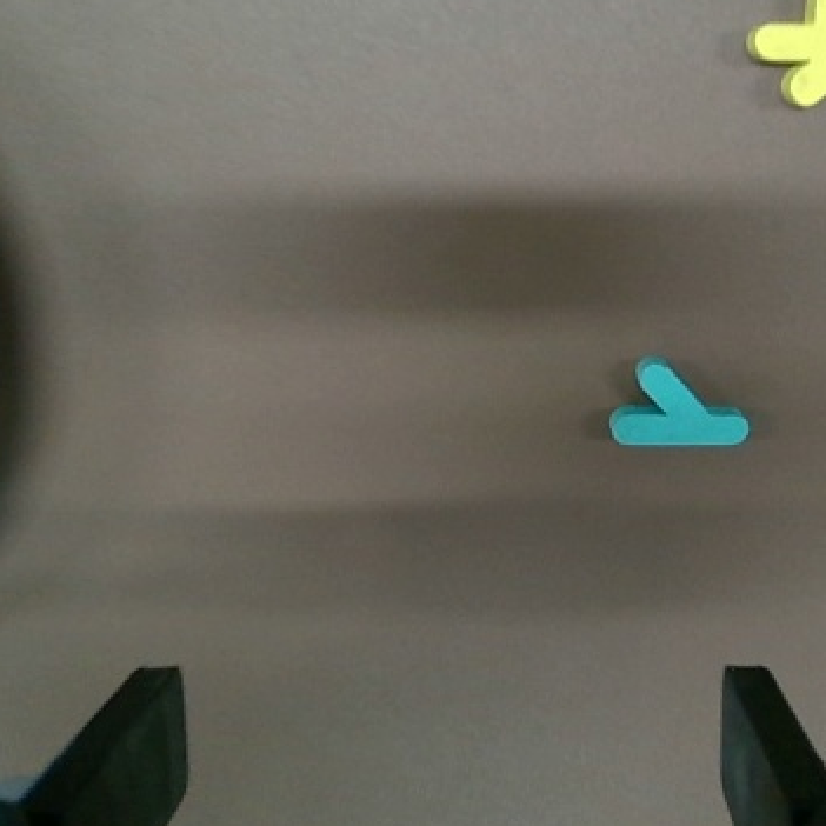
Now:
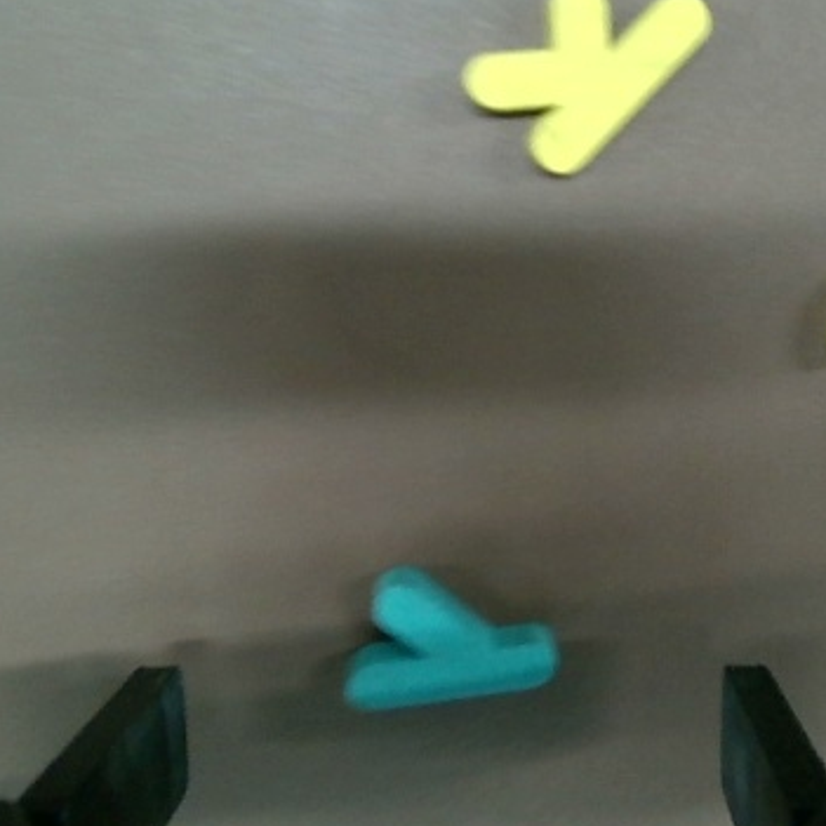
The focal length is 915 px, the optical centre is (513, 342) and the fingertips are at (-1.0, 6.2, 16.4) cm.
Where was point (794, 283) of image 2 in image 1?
out of view
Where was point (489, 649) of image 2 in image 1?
[705, 417]
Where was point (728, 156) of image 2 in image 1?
out of view
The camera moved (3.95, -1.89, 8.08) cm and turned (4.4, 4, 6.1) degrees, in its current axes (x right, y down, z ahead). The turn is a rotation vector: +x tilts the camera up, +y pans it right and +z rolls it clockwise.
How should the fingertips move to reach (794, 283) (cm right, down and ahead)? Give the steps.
Match in image 1: out of view, so can't triangulate
Estimated depth ≈ 15.2 cm
Right of the camera = (x − centre x) × depth / focal length = (794 − 513) × 15.2 / 915 = 4.7 cm
Down from the camera = (y − centre y) × depth / focal length = (283 − 342) × 15.2 / 915 = -1.0 cm
Offset = (right, down, depth) − fingertips = (4.7, -1.0, 15.2) − (-1.0, 6.2, 16.4) = (5.7, -7.2, -1.2) cm
Between the fingers? no
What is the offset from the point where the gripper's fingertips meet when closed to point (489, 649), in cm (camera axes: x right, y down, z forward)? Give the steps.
Match in image 1: (705, 417)
Lens distortion: small
Without the rotation = (705, 417) rotated by (-4.4, -4, -6.1) degrees = (651, 469)
Shift in y = 469 − 649 = -180 px
Pixels from centre = 469 − 342 = 127 px
Depth = (focal length × move down − pixels from centre × move ahead) / shift = (915 × (-1.89) − 127 × 8.08) / (-180) = (-1729.35 − 1026.16) / (-180) = -2755.51 / (-180) = 15.3 cm
Right of the camera = (x − centre x) × depth / focal length = (489 − 513) × 15.3 / 915 = -0.4 cm
Down from the camera = (y − centre y) × depth / focal length = (649 − 342) × 15.3 / 915 = 5.1 cm
Offset = (right, down, depth) − fingertips = (-0.4, 5.1, 15.3) − (-1.0, 6.2, 16.4) = (0.6, -1.1, -1.1) cm
Between the fingers? maybe
